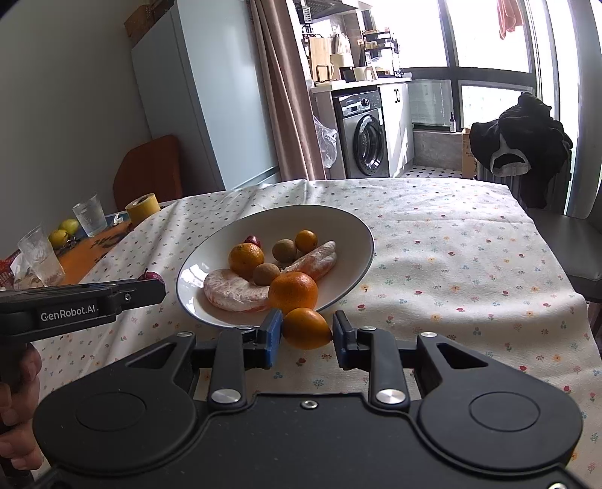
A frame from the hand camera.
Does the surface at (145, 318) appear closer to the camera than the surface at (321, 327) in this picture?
no

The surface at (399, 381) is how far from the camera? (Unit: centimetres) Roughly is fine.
Depth: 6 cm.

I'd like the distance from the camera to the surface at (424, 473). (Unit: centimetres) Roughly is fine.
The camera is 3 cm from the surface at (424, 473).

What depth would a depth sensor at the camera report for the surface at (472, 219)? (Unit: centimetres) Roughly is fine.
32 cm.

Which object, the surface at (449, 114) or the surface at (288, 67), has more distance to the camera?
The more distant is the surface at (449, 114).

